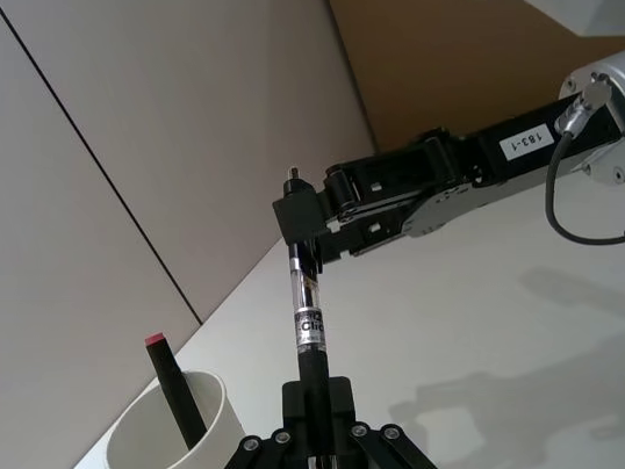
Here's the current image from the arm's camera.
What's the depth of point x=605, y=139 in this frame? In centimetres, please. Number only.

19.7

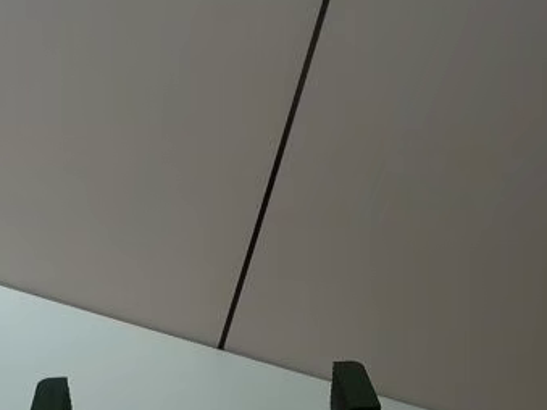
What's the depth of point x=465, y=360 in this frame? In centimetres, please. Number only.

46.5

